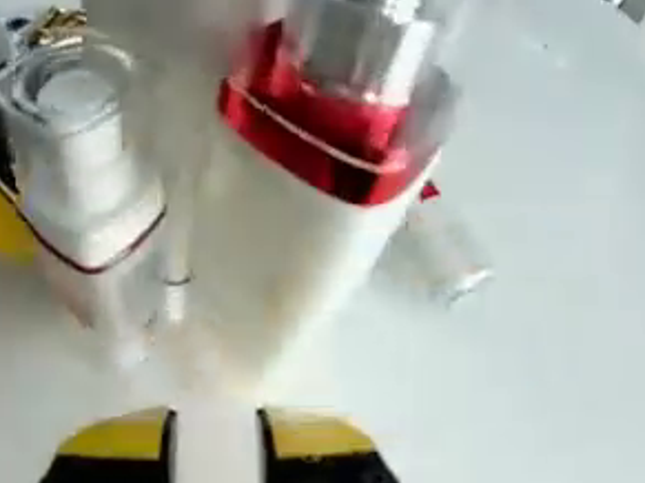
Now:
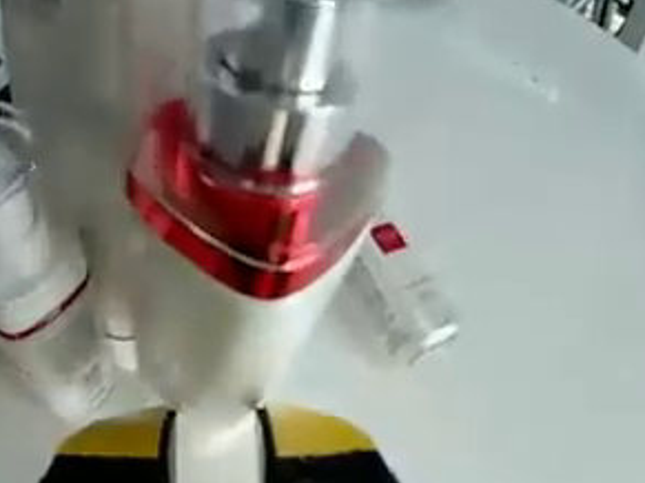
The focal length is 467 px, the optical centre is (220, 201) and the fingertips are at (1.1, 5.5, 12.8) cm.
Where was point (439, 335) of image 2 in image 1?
[474, 279]
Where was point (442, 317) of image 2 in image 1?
[476, 262]
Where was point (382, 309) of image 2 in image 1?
[420, 253]
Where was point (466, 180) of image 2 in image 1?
[488, 140]
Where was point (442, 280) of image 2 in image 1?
[474, 229]
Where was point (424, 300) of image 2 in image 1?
[459, 246]
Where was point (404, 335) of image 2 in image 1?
[441, 279]
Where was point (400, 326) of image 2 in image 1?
[437, 270]
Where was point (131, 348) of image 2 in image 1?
[183, 295]
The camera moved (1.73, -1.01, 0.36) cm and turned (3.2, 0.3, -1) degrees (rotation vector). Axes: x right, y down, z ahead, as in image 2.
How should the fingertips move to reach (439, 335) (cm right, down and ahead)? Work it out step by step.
Same point in image 1: (474, 279)
Lens distortion: too large to triangulate
Depth by eye: about 16.8 cm
Right of the camera: about 8.9 cm
Down from the camera: about 5.4 cm
Offset = (right, down, depth) - fingertips = (8.9, 5.4, 16.8) - (1.1, 5.5, 12.8) = (7.8, -0.1, 4.0) cm
Between the fingers? no
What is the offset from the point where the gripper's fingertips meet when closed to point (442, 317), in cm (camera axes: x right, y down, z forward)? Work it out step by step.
Same point in image 1: (476, 262)
Lens distortion: too large to triangulate
Depth by eye: about 17.1 cm
Right of the camera: about 9.1 cm
Down from the camera: about 4.8 cm
Offset = (right, down, depth) - fingertips = (9.1, 4.8, 17.1) - (1.1, 5.5, 12.8) = (8.0, -0.7, 4.3) cm
Between the fingers? no
